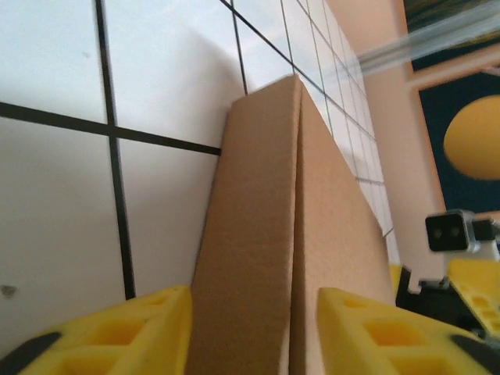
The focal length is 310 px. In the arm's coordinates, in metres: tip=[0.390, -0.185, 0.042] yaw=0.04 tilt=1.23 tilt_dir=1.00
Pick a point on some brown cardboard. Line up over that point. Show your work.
Brown cardboard: at (289, 210)
Where the gripper would land: (253, 301)
Offset right in the image ≈ 0.010 m
Offset up in the image ≈ 0.031 m
Image right, in the arm's axes = (cos(yaw), sin(yaw)) = (cos(0.04), sin(0.04)) = (0.999, 0.040)
Image up, in the arm's axes = (-sin(yaw), cos(yaw)) = (-0.040, 0.999)
Move = offset right × image right + offset up × image up = 0.010 × (0.999, 0.040) + 0.031 × (-0.040, 0.999) = (0.009, 0.031) m
Target = tip + move = (0.390, -0.185) + (0.009, 0.031) = (0.399, -0.154) m
Distance to move = √(0.009² + 0.031²) = 0.032 m
Already lined up (within 0.02 m)? 0.032 ≥ 0.02, so no
